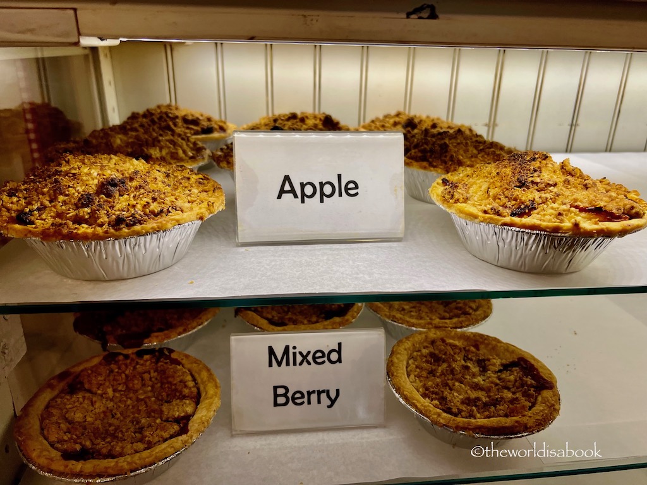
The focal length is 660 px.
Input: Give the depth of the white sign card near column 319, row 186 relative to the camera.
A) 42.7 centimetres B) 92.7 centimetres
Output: A
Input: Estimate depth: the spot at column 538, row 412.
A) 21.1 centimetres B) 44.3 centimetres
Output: B
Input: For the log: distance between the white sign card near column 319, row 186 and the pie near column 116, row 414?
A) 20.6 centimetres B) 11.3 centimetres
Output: A
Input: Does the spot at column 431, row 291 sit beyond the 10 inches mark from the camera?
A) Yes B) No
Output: A
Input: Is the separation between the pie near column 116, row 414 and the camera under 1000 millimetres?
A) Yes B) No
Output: A
